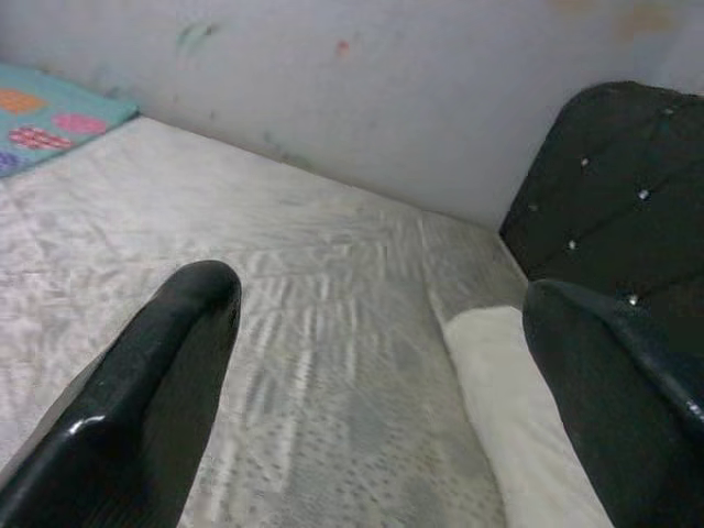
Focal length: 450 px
The camera sees the pillow @ (495, 374) at a depth of 65.6 cm.
The estimated depth of the mattress @ (329, 330) from the camera is 75.6 cm.
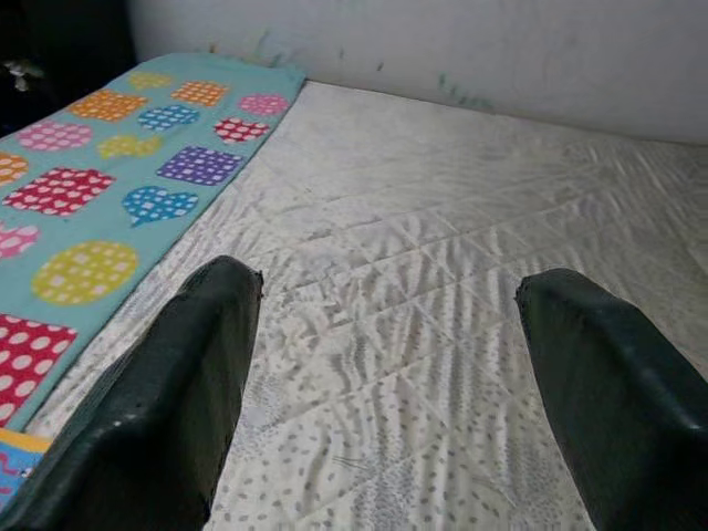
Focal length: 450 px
The camera sees the spot at (138, 305) at a depth of 57.6 cm.
The estimated depth of the spot at (131, 134) from the camera is 91.0 cm.
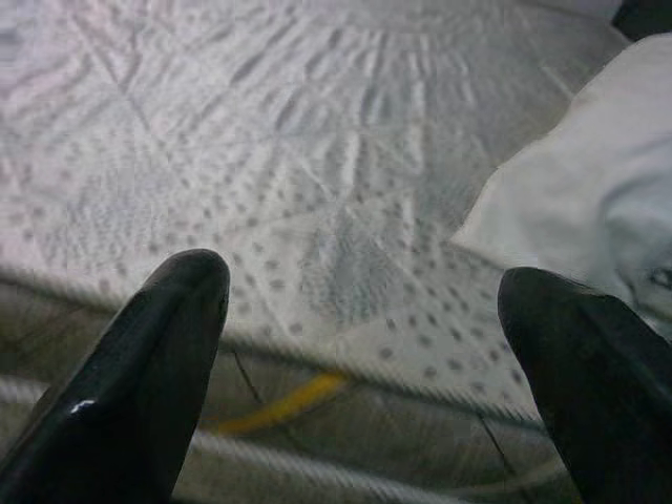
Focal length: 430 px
The camera sees the spot at (475, 442) at a depth of 23.6 cm.
The estimated depth of the spot at (281, 315) from the camera is 24.6 cm.
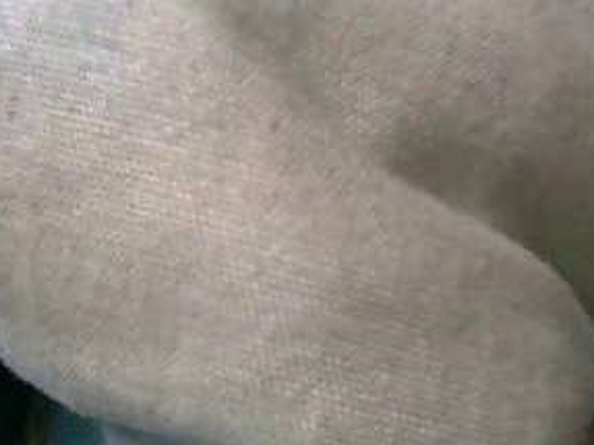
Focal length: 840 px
The camera sees the pillow @ (263, 338) at a depth of 5.5 cm.
The estimated depth of the spot at (425, 297) from the camera is 5.6 cm.
